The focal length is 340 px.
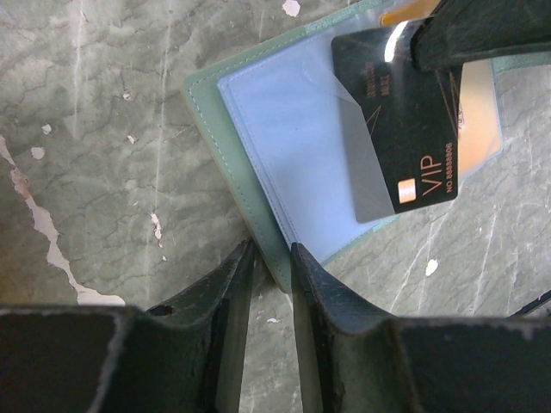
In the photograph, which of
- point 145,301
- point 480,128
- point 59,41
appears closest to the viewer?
point 59,41

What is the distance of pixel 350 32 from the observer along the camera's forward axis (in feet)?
0.474

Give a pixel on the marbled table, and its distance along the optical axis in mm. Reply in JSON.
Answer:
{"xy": [103, 129], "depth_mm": 122}

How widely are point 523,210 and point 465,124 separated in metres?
0.103

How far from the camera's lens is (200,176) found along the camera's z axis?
13.8 cm

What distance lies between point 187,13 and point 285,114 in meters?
0.052

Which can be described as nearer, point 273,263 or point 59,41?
point 59,41

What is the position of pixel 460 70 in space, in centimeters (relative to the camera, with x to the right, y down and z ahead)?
(7.9, -5.9, 14.2)

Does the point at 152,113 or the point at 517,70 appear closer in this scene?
the point at 152,113

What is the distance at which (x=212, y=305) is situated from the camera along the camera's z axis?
3.07 inches

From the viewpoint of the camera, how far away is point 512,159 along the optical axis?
21.0 centimetres

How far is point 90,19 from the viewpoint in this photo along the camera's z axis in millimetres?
113

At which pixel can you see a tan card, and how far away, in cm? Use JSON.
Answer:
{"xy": [482, 120], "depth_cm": 17.1}

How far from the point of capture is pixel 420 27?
0.134m

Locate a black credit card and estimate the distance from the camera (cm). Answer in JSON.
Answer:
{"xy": [405, 129], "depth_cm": 15.3}

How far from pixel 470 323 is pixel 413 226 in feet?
0.547

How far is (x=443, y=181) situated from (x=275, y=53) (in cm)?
10.1

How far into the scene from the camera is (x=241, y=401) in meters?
0.169

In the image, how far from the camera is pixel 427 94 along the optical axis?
5.75 inches

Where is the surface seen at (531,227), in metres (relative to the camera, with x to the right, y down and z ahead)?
(0.178, 0.013, 0.231)
